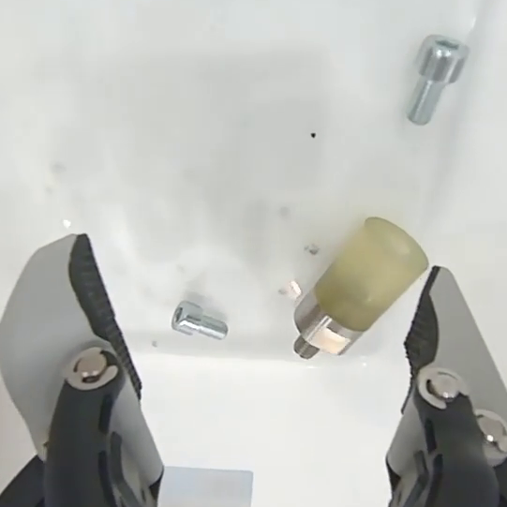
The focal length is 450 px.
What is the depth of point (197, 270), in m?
0.17
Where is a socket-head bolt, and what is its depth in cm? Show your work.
Pixel: (433, 78)
Opposite edges: (423, 124), (447, 39)
Size in the image = sqrt((447 - 423)**2 + (124 - 39)**2) = 88 px
Physical size ~ 2.3 cm
Distance = focal length * physical size / size in the image = 450 * 2.3 / 88 = 11.8 cm
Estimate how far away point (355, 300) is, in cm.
14.5
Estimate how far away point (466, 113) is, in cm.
12.9
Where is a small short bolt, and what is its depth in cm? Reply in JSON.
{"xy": [201, 321], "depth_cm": 18.3}
